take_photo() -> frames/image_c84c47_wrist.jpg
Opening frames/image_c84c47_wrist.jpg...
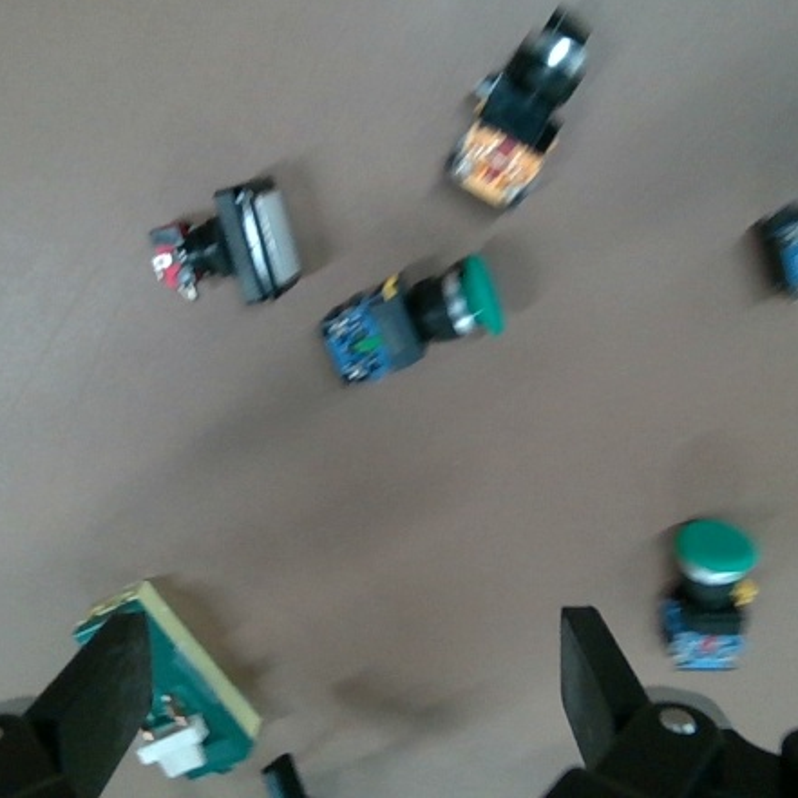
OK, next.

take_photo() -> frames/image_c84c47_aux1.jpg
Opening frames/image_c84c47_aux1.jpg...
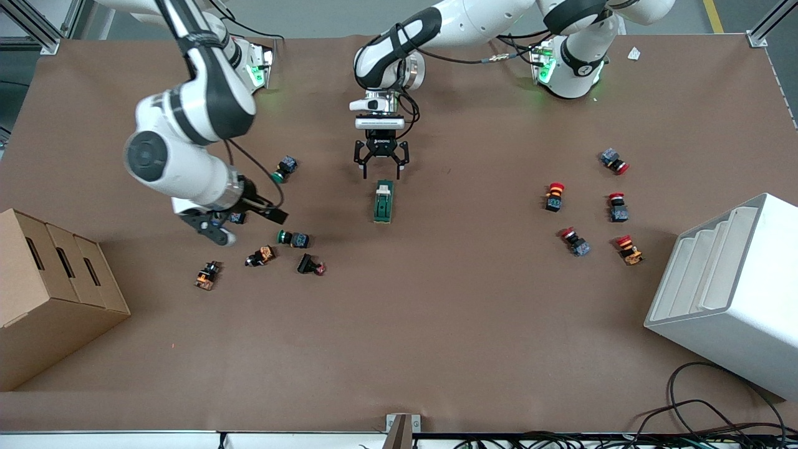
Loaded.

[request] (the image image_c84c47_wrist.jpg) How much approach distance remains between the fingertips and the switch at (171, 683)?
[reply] roughly 207 millimeters
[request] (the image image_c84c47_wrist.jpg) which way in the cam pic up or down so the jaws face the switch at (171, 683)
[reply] down
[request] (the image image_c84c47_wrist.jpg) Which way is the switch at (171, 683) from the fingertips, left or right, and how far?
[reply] left by 115 millimeters
